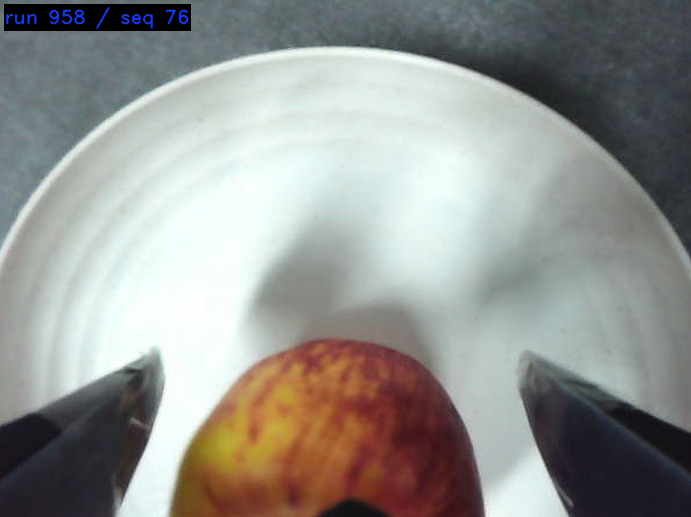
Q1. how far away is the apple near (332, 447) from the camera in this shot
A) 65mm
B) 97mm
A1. B) 97mm

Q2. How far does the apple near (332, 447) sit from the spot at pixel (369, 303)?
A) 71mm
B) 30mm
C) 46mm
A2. A) 71mm

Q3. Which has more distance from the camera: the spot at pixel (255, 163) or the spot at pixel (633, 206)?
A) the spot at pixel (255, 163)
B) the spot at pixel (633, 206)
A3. A) the spot at pixel (255, 163)

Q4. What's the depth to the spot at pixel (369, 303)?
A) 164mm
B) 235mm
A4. A) 164mm

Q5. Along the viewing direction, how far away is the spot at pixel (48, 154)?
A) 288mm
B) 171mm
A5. B) 171mm

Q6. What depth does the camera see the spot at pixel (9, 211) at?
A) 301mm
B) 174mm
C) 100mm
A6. B) 174mm

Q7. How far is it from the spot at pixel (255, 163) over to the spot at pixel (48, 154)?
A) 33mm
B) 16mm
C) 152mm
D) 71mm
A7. D) 71mm

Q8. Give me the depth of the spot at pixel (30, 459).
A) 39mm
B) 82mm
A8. B) 82mm

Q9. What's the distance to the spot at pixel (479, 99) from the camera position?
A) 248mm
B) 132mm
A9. B) 132mm

